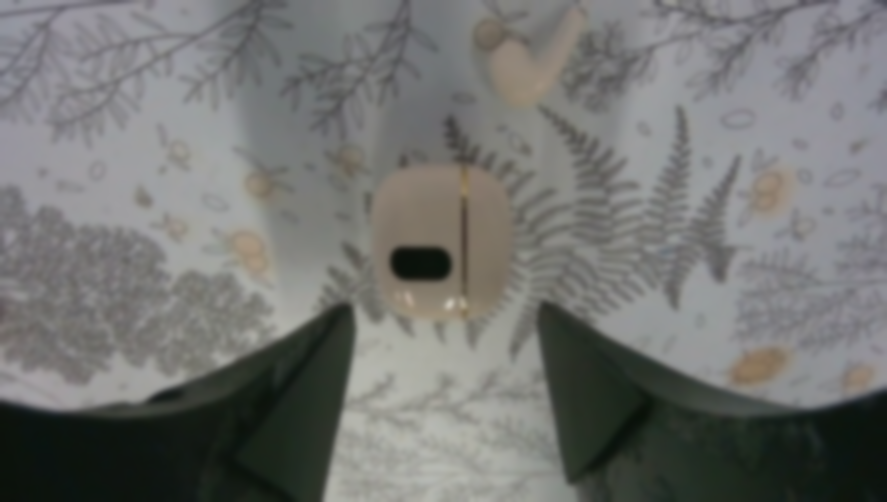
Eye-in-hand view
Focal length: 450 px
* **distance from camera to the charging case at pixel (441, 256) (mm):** 137
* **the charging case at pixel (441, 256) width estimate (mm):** 43
